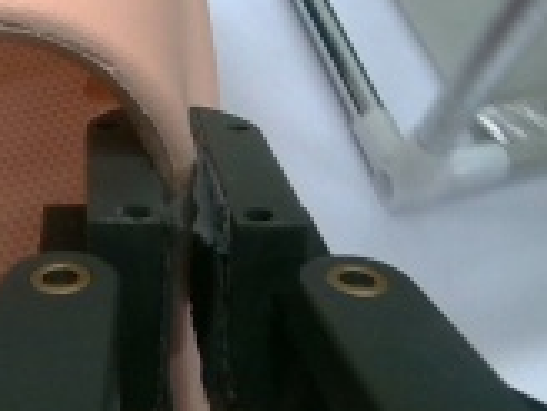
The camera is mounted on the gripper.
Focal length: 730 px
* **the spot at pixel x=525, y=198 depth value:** 0.224 metres
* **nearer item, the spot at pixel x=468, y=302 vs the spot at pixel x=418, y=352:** The spot at pixel x=418, y=352
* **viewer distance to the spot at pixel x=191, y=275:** 0.096 metres
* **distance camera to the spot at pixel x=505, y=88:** 0.238 metres
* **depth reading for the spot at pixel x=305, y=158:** 0.216 metres
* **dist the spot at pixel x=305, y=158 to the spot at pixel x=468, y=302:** 0.058 metres
